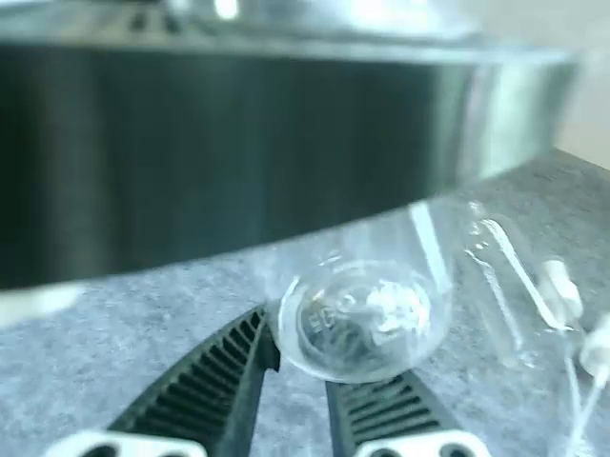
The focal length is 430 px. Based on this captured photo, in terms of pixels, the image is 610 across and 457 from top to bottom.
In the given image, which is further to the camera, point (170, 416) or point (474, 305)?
point (474, 305)

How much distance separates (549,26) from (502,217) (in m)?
0.182

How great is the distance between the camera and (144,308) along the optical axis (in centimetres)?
23.2

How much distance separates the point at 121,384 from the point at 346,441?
0.158 metres

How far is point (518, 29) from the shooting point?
0.393 m

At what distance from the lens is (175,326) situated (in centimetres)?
22.6

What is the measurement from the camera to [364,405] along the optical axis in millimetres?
87

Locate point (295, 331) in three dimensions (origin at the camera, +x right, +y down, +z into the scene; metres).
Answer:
(-0.005, 0.027, 0.111)

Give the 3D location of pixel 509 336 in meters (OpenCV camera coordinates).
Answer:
(0.113, 0.063, 0.252)

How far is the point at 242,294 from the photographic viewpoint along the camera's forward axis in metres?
0.248

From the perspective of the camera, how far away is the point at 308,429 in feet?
0.644

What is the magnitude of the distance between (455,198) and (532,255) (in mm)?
73

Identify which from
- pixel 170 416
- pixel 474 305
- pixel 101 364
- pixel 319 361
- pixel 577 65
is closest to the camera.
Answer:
pixel 170 416

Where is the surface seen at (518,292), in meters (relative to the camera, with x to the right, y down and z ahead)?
(0.131, 0.041, 0.280)

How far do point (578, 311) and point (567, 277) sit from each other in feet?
0.100

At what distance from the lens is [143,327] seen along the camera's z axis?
0.734ft

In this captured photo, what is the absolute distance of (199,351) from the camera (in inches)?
4.01

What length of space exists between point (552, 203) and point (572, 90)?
110mm

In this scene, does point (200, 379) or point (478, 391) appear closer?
point (200, 379)

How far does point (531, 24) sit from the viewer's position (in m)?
0.385

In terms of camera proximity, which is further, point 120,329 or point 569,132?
point 569,132

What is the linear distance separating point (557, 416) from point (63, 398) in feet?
0.779

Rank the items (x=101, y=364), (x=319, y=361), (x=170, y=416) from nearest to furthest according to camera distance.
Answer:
1. (x=170, y=416)
2. (x=319, y=361)
3. (x=101, y=364)
